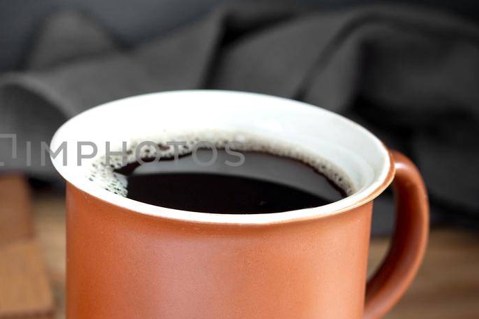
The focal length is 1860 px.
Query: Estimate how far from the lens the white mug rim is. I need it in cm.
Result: The photo places the white mug rim at a depth of 48.2 centimetres.
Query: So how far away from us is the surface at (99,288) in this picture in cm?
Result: The range from the camera to the surface at (99,288) is 44.1 centimetres.
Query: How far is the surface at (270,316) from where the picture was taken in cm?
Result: Looking through the camera, the surface at (270,316) is about 42.8 centimetres away.
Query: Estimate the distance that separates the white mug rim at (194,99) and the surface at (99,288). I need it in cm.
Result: The direct distance between the white mug rim at (194,99) and the surface at (99,288) works out to 6.6 centimetres.
